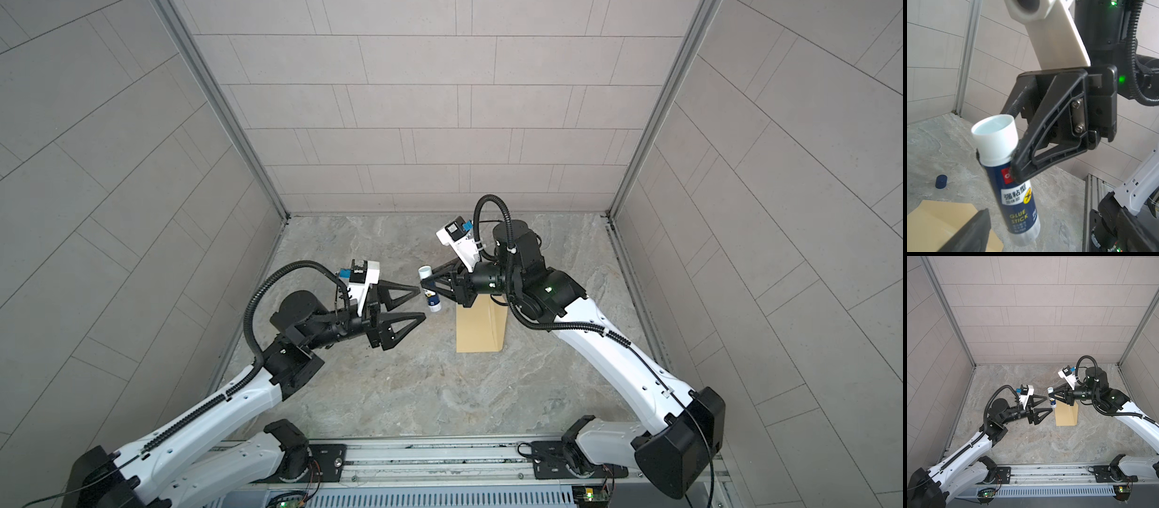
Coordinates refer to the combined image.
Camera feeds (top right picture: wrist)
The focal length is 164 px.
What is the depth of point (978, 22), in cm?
71.5
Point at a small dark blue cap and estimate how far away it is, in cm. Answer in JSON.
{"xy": [941, 181], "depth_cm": 44.0}
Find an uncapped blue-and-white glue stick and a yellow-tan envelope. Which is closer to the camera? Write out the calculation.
Uncapped blue-and-white glue stick: at (1011, 186), depth ≈ 9.9 cm
Yellow-tan envelope: at (927, 224), depth ≈ 36.4 cm
Comparison: 9.9 < 36.4
Closer to the camera: uncapped blue-and-white glue stick
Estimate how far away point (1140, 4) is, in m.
0.169
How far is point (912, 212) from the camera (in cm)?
37.1
